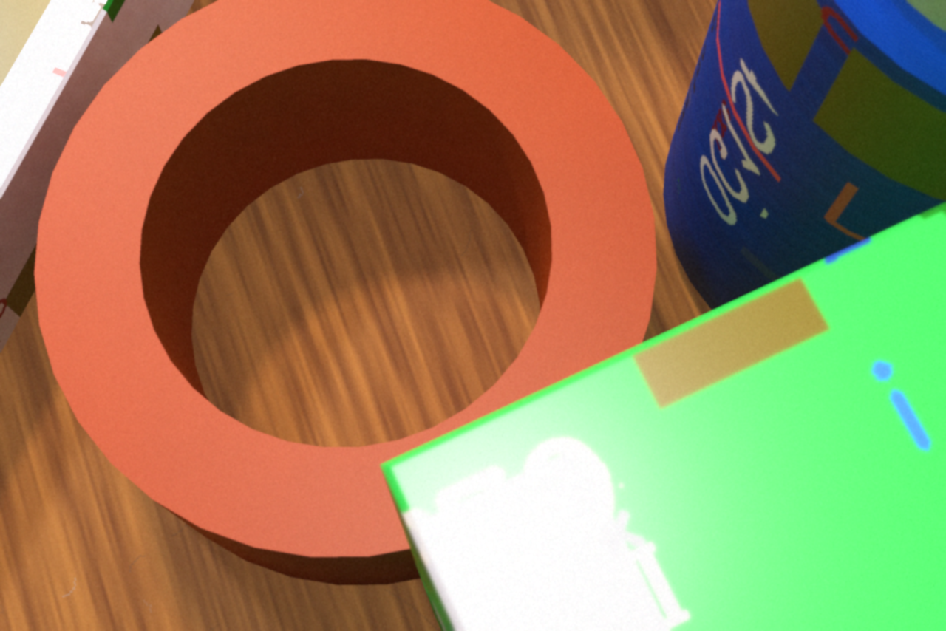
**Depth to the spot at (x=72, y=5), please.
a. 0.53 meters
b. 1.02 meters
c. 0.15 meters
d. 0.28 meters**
d

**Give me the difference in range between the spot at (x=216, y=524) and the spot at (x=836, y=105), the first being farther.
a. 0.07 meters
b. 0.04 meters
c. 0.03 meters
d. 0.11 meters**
b

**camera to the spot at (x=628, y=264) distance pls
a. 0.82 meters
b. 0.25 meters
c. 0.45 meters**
b

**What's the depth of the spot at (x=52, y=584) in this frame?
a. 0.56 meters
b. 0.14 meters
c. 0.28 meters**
c

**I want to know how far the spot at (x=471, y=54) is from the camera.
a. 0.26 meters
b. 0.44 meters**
a

